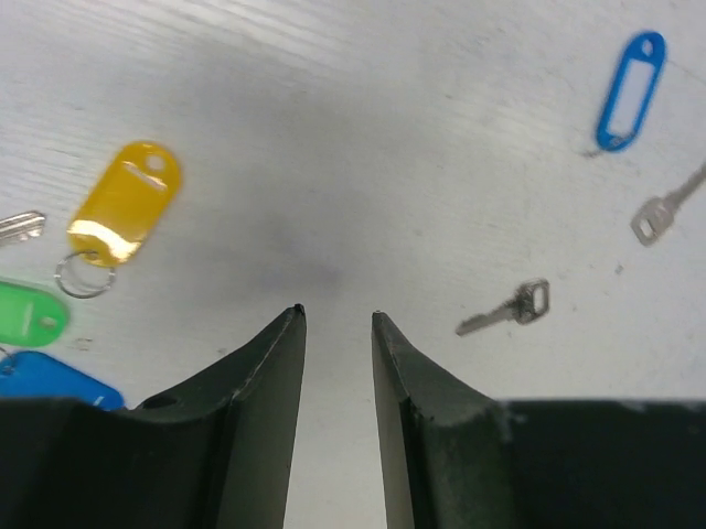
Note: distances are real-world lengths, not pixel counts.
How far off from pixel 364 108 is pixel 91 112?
91mm

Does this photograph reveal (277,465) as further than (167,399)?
Yes

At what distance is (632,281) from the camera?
0.23 metres

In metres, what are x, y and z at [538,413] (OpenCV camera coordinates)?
(0.014, 0.011, 0.033)

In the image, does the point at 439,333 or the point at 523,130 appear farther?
the point at 439,333

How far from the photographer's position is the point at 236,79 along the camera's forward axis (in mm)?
143

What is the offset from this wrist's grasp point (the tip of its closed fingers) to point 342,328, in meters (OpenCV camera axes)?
(0.001, 0.010, 0.046)

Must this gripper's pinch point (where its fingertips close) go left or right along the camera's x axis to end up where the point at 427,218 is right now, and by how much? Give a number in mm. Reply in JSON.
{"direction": "right", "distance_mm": 37}

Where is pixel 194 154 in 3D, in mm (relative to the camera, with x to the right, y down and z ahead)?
(-54, -40, 149)

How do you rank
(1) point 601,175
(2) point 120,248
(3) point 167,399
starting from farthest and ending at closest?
(1) point 601,175 → (2) point 120,248 → (3) point 167,399

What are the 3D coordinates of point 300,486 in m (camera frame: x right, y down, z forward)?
(-0.027, 0.115, 0.229)

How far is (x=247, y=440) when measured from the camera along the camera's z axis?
72 millimetres

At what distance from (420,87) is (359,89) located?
24mm

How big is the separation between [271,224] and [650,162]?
181 millimetres

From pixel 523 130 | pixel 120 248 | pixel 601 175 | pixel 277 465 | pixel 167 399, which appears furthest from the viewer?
pixel 601 175

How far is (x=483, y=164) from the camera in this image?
18.1 cm

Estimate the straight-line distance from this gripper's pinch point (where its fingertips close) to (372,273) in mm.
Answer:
43

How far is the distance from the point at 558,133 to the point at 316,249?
0.378ft

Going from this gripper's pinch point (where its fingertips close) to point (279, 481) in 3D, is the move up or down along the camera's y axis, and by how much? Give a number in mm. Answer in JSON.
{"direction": "down", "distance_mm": 33}

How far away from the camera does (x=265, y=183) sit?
0.16m

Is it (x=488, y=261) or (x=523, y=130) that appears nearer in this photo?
(x=523, y=130)

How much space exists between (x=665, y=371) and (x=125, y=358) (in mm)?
314

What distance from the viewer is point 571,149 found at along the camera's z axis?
0.622 feet

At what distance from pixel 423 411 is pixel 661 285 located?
0.24 meters

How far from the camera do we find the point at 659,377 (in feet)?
0.91

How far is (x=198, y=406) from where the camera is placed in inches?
2.77

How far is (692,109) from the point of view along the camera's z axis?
0.20 metres
